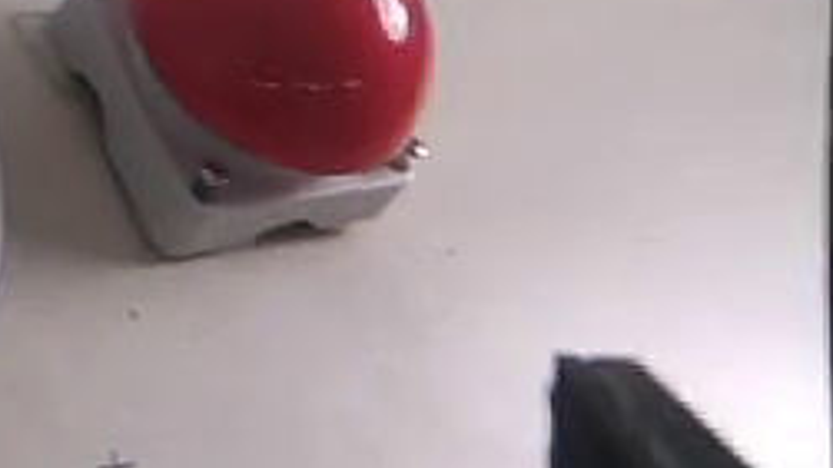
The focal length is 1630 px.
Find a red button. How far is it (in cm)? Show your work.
Location: (280, 24)
Edges: (137, 33), (429, 33)
Size in the image = 429 - 137 = 292 px
Physical size ≈ 7.9 cm
Distance from the camera = focal length · physical size / size in the image = 1630 · 7.9 / 292 = 44.1 cm
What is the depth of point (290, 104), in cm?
41.3
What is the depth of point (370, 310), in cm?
45.9
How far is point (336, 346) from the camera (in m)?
0.444
